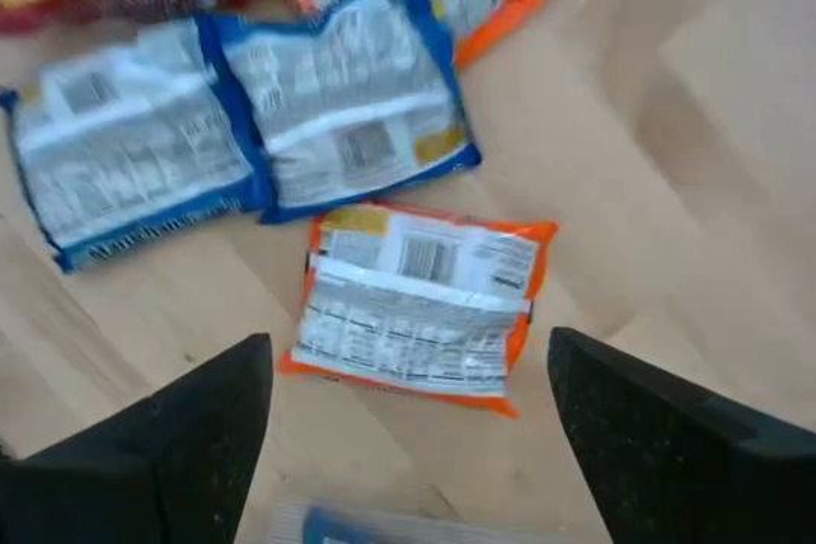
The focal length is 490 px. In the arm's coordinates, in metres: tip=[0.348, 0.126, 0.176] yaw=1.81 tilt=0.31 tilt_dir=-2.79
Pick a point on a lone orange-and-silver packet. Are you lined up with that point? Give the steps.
Lone orange-and-silver packet: pixel (416, 307)
Going straight down, the gripper lands at: (396, 289)
Error right in the picture: about 0.012 m
Error up in the picture: about -0.010 m
Picture right, in the arm's axes = (cos(yaw), sin(yaw)) = (cos(1.81), sin(1.81)) = (-0.237, 0.972)
Picture up, in the arm's axes = (-sin(yaw), cos(yaw)) = (-0.972, -0.237)
Move = error right * picture right + error up * picture up = 0.012 * (-0.237, 0.972) + (-0.010) * (-0.972, -0.237) = (0.007, 0.014) m
Goal = tip + move = (0.348, 0.126) + (0.007, 0.014) = (0.355, 0.140) m
Distance to move = sqrt(0.007^2 + 0.014^2) = 0.016 m
Lined up (within 0.02 m)? 0.016 < 0.02, so yes
